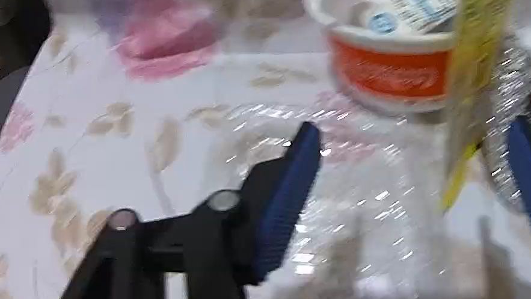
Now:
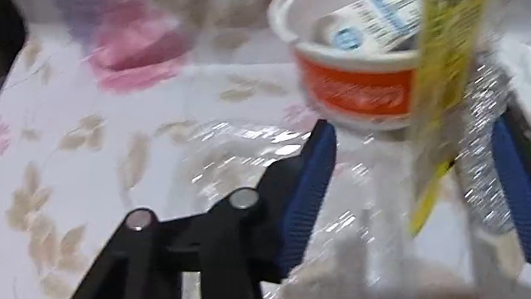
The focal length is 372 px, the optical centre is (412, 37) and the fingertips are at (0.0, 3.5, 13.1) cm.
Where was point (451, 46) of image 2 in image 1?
[484, 27]
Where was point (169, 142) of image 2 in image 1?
[201, 126]
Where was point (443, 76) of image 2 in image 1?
[476, 57]
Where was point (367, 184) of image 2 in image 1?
[398, 164]
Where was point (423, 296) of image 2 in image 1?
[453, 271]
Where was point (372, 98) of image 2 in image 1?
[406, 79]
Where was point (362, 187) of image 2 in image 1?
[393, 167]
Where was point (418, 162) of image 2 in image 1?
[450, 141]
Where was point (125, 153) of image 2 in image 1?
[154, 138]
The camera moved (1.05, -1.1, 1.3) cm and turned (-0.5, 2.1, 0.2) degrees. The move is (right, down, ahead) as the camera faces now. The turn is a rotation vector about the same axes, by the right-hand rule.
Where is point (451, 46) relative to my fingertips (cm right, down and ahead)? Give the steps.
In image 1: (484, 27)
Lens distortion: small
Without the rotation = (484, 27) rotated by (0.5, -2.1, -0.2) degrees = (470, 24)
Shift in y = 24 - 46 = -22 px
Pixels from centre = 24 - 37 = -13 px
Depth = (focal length × move down - pixels from centre × move ahead) / shift = (372 × (-1.1) - (-13) × 1.3) / (-22) = (-409.2 - (-16.9)) / (-22) = -392.3 / (-22) = 17.8 cm
Right of the camera = (x - centre x) × depth / focal length = (451 - 412) × 17.8 / 372 = 1.9 cm
Down from the camera = (y - centre y) × depth / focal length = (46 - 37) × 17.8 / 372 = 0.4 cm
From the fingertips = (right, down, depth) - fingertips = (1.9, 0.4, 17.8) - (0.0, 3.5, 13.1) = (1.9, -3.1, 4.7) cm
Between the fingers? no
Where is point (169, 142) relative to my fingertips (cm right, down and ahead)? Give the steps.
In image 1: (201, 126)
Lens distortion: too large to triangulate
Estimated depth ≈ 21.2 cm
Right of the camera ≈ -17.0 cm
Down from the camera ≈ 7.4 cm
From the fingertips = (right, down, depth) - fingertips = (-17.0, 7.4, 21.2) - (0.0, 3.5, 13.1) = (-17.0, 3.9, 8.1) cm
Between the fingers? no
